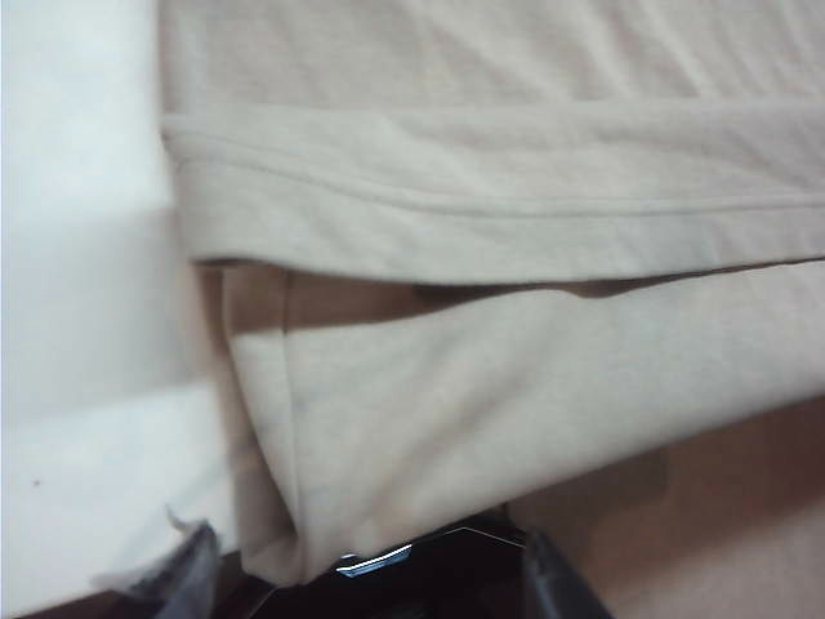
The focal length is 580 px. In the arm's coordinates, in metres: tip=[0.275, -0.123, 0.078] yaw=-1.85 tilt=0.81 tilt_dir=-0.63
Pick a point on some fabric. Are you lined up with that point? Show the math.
Fabric: pixel (388, 160)
Going straight down, the gripper lands at: (318, 518)
Offset right in the picture ~ 0.014 m
Offset up in the picture ~ 0.095 m
Picture right, in the arm's axes = (cos(yaw), sin(yaw)) = (cos(-1.85), sin(-1.85)) = (-0.276, -0.961)
Picture up, in the arm's axes = (-sin(yaw), cos(yaw)) = (0.961, -0.276)
Move = offset right * picture right + offset up * picture up = 0.014 * (-0.276, -0.961) + 0.095 * (0.961, -0.276) = (0.087, -0.040) m
Goal = tip + move = (0.275, -0.123) + (0.087, -0.040) = (0.362, -0.163) m
Distance to move = sqrt(0.087**2 + (-0.040)**2) = 0.096 m
Lined up (within 0.02 m)? 0.096 >= 0.02, so no
